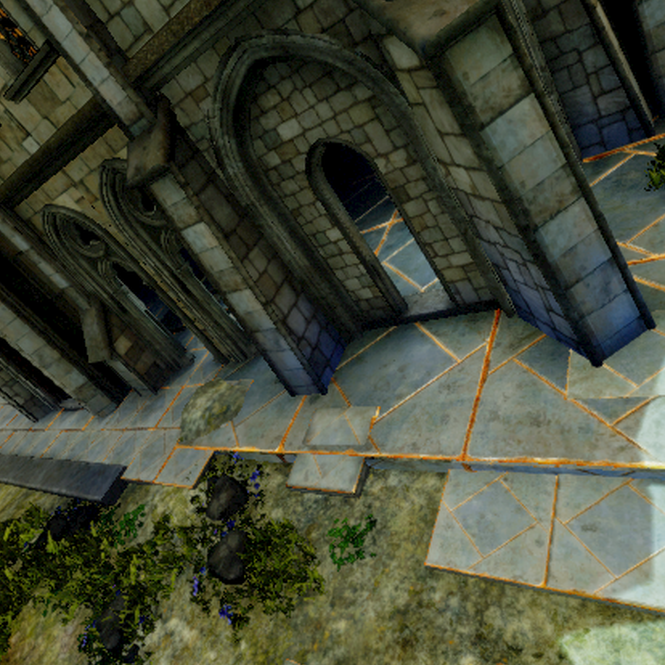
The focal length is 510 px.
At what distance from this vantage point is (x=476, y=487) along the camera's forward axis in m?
5.45

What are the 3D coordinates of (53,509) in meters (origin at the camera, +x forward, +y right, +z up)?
(10.03, -5.67, -3.57)

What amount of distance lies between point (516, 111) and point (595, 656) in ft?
14.0

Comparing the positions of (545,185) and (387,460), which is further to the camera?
(387,460)

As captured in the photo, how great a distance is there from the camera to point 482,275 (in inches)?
261

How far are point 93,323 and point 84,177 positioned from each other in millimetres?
3479

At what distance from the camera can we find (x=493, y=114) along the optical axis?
14.5 feet

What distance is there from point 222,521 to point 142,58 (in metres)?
5.91

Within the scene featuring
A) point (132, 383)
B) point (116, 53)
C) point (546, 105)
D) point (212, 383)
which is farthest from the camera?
point (132, 383)

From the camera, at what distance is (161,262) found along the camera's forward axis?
8491mm

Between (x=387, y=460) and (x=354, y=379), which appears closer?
(x=387, y=460)

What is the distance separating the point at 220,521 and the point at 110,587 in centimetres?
188

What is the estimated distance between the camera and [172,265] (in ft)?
28.1

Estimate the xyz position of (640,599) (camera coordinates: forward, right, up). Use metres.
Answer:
(4.09, 2.22, -1.95)

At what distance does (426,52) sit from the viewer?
3.95 metres

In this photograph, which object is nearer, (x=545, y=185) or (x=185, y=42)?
(x=545, y=185)

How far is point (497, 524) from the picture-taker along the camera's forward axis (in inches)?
199

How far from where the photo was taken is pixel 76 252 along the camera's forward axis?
9.42m

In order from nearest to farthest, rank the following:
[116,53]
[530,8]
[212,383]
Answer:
[116,53] < [530,8] < [212,383]

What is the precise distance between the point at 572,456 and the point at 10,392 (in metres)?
13.8

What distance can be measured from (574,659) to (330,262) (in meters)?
5.16

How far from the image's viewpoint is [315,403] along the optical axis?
7.60 metres

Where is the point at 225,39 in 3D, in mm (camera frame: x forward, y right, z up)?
(5178, -1135, 3078)
